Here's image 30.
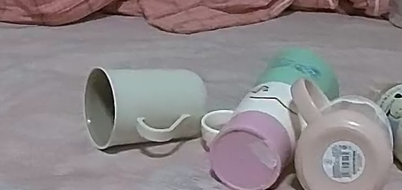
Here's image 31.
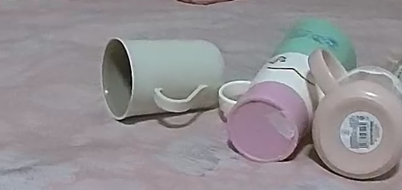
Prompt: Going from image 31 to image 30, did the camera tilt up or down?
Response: Up.

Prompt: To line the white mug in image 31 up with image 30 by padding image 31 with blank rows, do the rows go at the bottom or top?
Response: Top.

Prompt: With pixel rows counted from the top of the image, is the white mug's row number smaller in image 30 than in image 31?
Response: No.

